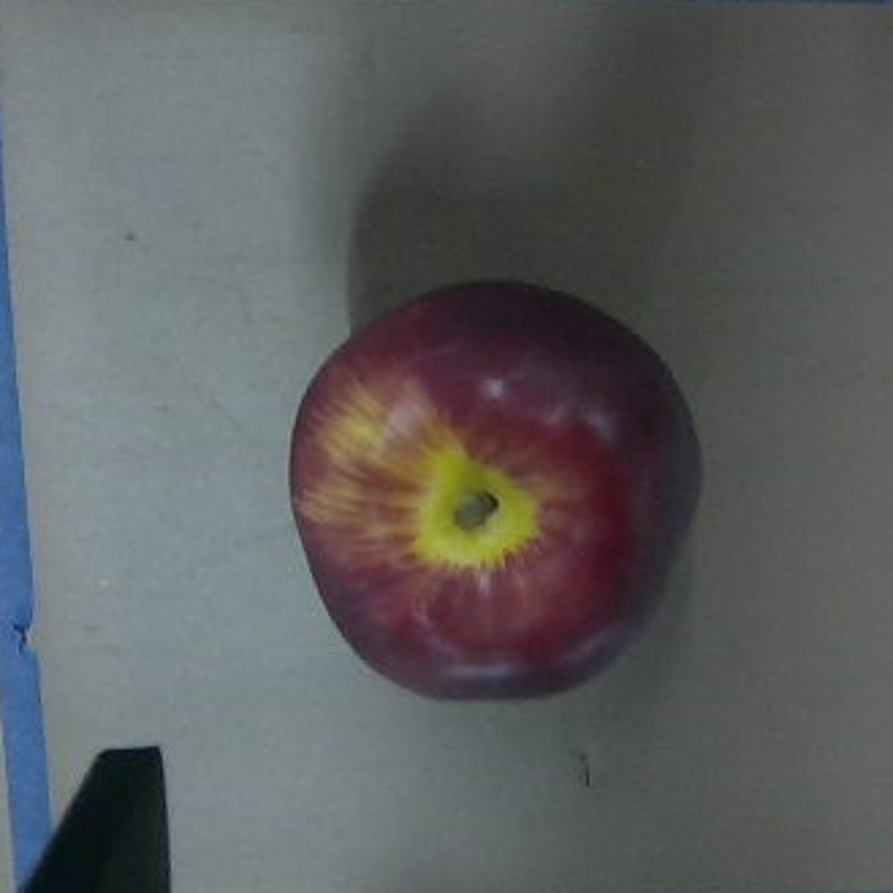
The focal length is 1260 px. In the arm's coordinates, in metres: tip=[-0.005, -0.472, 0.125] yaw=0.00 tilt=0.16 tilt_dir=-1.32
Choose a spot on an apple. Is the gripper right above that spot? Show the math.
Apple: pixel (495, 446)
Going straight down, the gripper lands at: (506, 572)
Offset right in the image ≈ -0.002 m
Offset up in the image ≈ 0.021 m
Image right, in the arm's axes = (cos(yaw), sin(yaw)) = (cos(0.00), sin(0.00)) = (1.000, 0.000)
Image up, in the arm's axes = (-sin(yaw), cos(yaw)) = (0.000, 1.000)
Move = offset right × image right + offset up × image up = -0.002 × (1.000, 0.000) + 0.021 × (0.000, 1.000) = (-0.002, 0.021) m
Goal = tip + move = (-0.005, -0.472) + (-0.002, 0.021) = (-0.007, -0.451) m
Distance to move = √((-0.002)² + 0.021²) = 0.021 m
Lined up (within 0.02 m)? 0.021 ≥ 0.02, so no
